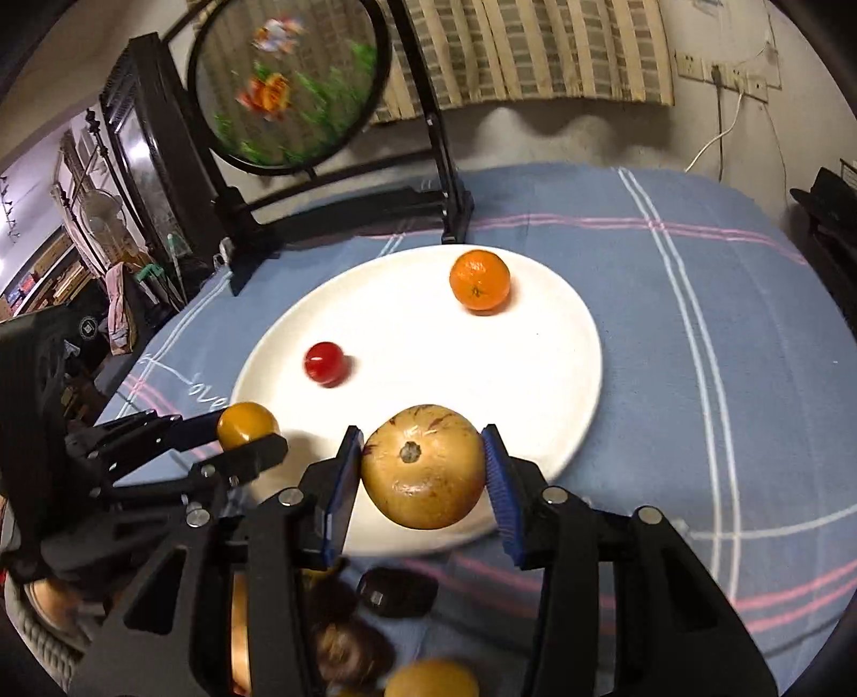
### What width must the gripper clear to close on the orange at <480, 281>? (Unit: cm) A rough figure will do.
Something like 5 centimeters.

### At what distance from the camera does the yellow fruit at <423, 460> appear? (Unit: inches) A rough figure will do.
Depth: 4 inches.

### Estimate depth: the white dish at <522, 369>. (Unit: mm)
204 millimeters, roughly.

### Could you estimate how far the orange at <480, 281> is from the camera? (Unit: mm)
The depth is 226 millimeters.

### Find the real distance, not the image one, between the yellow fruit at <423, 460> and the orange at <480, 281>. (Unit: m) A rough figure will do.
0.16 meters or so.

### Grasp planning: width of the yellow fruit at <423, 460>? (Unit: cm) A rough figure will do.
It's about 4 centimeters across.

